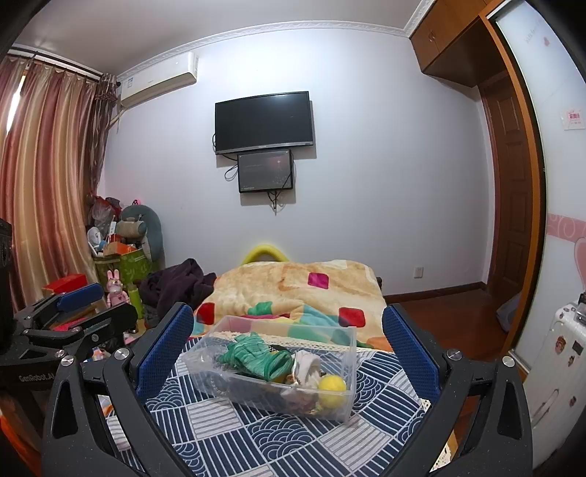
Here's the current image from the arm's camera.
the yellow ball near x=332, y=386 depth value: 24.7cm
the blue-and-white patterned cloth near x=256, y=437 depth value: 21.9cm
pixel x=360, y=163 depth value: 152.9cm
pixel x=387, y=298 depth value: 172.0cm
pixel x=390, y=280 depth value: 170.3cm
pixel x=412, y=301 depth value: 170.5cm
